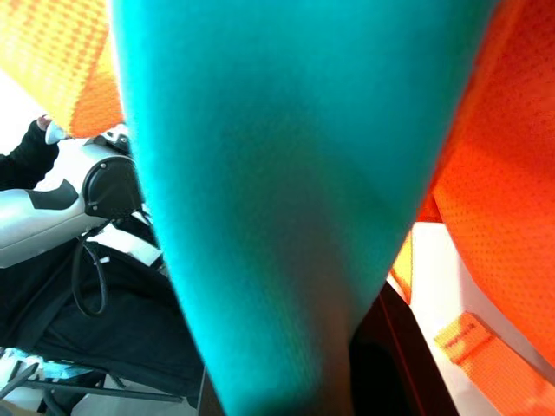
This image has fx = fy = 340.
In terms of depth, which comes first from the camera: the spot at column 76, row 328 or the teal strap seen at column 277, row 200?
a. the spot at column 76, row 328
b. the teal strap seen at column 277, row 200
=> b
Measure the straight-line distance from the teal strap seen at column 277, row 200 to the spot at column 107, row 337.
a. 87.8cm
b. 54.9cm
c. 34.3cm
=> a
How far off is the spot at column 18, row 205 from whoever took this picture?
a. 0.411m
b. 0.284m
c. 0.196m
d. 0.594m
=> b
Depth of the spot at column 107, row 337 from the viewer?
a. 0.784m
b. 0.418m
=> a
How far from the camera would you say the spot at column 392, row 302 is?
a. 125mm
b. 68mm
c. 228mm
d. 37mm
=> b
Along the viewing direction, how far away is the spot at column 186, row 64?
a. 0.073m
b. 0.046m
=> b
